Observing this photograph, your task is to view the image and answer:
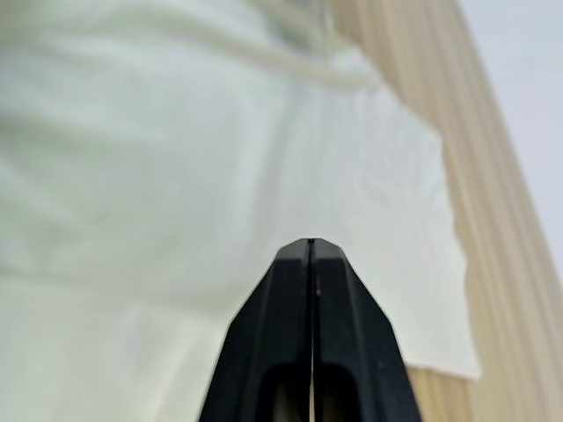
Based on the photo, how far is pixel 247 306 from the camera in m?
0.064

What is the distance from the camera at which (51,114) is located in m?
0.126

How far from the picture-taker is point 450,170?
1.370 feet

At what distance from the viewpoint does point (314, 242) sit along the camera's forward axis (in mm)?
86

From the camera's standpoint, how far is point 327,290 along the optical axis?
6.6 cm

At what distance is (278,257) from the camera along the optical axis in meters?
0.076

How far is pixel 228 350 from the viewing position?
59 mm

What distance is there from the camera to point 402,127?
0.361 m
